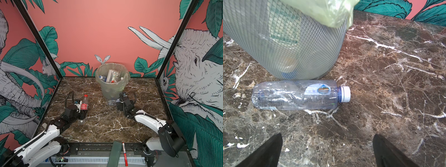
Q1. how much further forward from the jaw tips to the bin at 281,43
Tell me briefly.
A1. Something like 6.8 cm.

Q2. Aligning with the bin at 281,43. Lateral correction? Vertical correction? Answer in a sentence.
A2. I'd say 5.6 cm left and 7.9 cm up.

